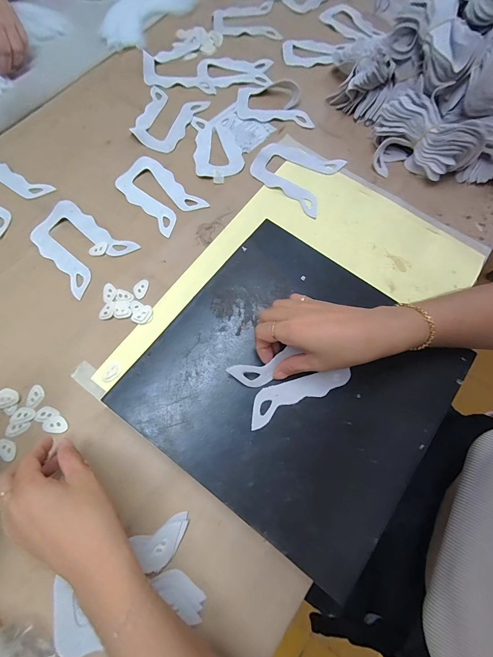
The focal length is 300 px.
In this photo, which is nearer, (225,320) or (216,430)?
(216,430)

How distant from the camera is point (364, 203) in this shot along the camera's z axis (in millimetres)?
443

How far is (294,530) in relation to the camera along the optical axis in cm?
29.3

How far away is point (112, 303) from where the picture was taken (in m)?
0.377

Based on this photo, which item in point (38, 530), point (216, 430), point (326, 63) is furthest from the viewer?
point (326, 63)

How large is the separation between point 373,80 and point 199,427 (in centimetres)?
54.1

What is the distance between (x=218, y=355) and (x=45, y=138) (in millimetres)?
430

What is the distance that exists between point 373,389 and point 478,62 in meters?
0.439

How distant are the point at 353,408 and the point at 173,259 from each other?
0.948ft

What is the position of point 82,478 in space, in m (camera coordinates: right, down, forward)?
(-0.140, 0.128, 0.259)

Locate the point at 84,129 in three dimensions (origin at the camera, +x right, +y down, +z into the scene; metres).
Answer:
(-0.249, -0.306, 0.465)

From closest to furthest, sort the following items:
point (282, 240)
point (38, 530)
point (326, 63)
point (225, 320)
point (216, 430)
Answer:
point (38, 530), point (216, 430), point (225, 320), point (282, 240), point (326, 63)

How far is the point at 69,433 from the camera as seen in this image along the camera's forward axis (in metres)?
0.333

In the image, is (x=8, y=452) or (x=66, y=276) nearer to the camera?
(x=8, y=452)

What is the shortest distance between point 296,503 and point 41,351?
33.3 centimetres

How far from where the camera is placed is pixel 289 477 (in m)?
0.309

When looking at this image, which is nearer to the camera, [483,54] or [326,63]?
[483,54]

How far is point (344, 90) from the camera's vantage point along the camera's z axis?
0.466 m

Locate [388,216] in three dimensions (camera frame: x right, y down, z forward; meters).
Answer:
(0.204, -0.161, 0.435)

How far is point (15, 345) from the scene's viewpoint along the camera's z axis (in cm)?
36.3

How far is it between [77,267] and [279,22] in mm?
579

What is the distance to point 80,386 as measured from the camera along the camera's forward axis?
0.350 m

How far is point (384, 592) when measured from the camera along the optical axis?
0.361 metres
